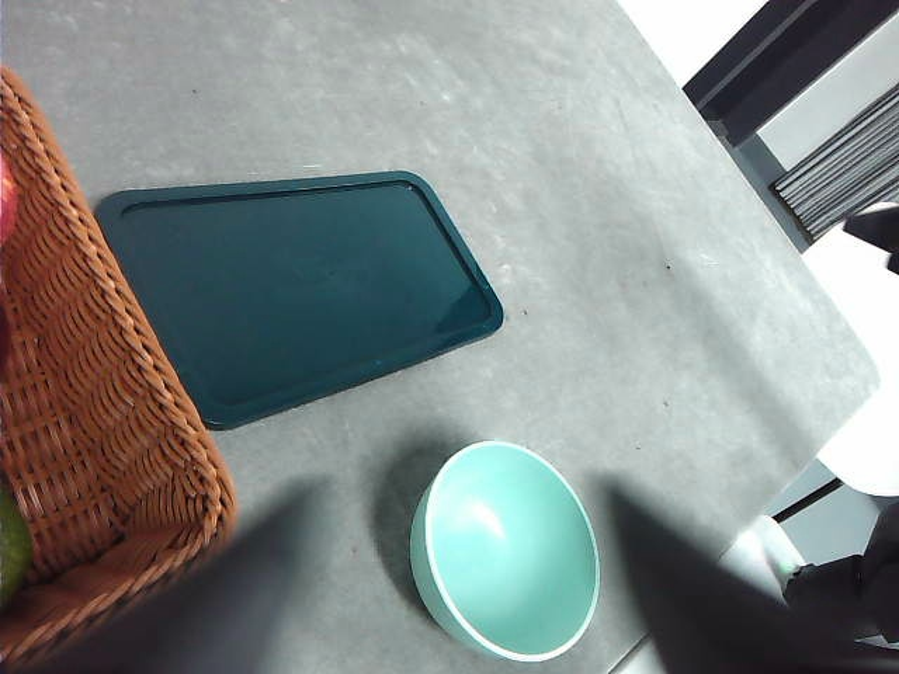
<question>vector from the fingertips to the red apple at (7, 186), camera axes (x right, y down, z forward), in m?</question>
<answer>(-0.208, -0.099, 0.169)</answer>
